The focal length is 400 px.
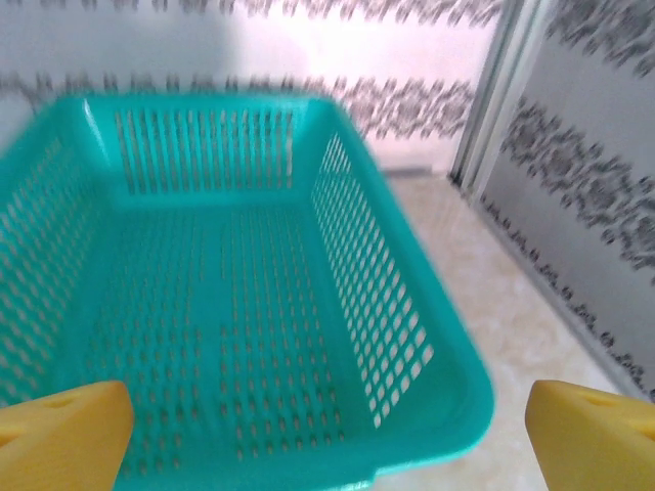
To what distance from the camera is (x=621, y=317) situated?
363 mm

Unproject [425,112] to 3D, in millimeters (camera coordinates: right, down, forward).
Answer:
(120, -170, 495)

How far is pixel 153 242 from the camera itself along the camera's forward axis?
36.6 centimetres

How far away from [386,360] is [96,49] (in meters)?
0.39

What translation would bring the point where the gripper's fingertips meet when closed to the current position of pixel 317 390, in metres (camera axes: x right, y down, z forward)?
(-0.007, 0.060, 0.178)

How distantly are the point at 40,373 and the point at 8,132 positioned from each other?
0.21m

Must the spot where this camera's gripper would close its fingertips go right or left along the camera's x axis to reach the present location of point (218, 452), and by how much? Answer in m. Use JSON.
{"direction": "left", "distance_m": 0.065}

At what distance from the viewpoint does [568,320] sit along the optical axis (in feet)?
1.36

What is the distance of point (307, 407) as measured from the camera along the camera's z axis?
0.26 m

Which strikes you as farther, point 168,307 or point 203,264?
point 203,264

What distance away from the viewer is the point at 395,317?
237 millimetres

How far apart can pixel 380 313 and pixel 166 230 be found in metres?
0.23

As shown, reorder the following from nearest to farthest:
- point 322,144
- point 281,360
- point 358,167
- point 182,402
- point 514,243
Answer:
point 182,402 → point 281,360 → point 358,167 → point 322,144 → point 514,243

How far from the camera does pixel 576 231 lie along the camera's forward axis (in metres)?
0.41

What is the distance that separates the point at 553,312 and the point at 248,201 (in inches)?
12.21

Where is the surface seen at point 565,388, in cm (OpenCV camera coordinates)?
(5.0, 2.9, 8.3)

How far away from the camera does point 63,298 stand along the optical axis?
0.29m

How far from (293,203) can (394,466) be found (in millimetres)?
321

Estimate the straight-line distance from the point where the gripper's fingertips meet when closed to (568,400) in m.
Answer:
0.05

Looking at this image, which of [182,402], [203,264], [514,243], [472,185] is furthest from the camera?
[472,185]

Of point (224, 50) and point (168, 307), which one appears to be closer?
point (168, 307)

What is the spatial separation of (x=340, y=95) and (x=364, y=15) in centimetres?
8.4

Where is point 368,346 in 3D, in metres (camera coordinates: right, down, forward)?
(0.027, 0.064, 0.268)

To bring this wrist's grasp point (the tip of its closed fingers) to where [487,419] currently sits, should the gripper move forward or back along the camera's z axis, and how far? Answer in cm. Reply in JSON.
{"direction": "forward", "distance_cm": 6.6}

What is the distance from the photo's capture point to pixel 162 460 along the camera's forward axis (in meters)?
0.23

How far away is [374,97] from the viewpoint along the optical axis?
1.542 feet

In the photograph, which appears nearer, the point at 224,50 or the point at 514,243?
the point at 224,50
